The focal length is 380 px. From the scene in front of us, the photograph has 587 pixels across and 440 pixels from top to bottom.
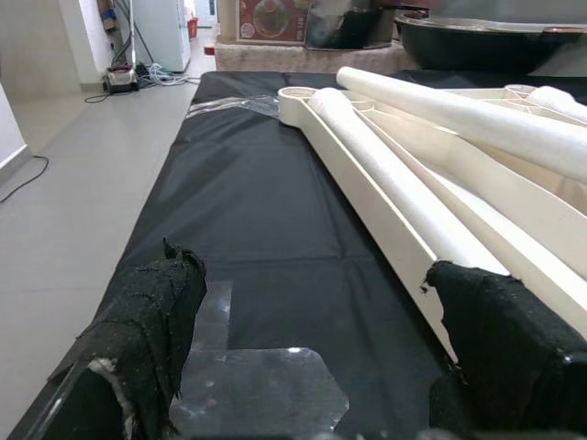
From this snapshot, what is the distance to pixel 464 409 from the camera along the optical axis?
0.082 metres

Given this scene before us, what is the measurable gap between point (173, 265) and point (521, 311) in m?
0.072

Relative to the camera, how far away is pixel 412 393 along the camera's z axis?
0.171 metres

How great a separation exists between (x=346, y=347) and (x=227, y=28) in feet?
3.268

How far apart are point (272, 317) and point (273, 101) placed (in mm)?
403

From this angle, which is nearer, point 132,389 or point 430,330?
point 132,389

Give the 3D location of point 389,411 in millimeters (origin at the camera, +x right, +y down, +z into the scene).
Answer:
(38, 82, 163)

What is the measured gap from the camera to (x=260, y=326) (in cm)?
20.0

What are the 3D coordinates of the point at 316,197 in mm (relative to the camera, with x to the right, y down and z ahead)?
(14, -20, 316)

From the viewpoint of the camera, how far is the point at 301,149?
1.315 feet

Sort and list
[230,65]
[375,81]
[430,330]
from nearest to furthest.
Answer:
[430,330] < [375,81] < [230,65]

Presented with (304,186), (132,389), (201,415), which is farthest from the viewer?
(304,186)

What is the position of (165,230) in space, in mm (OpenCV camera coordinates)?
(-97, 6, 269)

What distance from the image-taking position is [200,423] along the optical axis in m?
0.154

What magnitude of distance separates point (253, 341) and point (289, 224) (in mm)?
111

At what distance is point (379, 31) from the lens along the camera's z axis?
3.459 feet

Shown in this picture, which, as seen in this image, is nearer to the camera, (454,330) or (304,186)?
(454,330)

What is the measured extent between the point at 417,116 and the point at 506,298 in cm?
33.4

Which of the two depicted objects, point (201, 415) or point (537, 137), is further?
point (537, 137)

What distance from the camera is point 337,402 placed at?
166 mm

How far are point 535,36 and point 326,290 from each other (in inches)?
28.34

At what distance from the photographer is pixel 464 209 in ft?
0.811

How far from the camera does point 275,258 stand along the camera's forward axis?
248 millimetres
